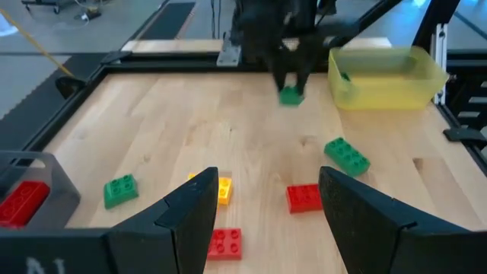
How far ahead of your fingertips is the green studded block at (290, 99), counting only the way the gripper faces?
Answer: 28.4 cm.
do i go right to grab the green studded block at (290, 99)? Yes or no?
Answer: Yes.
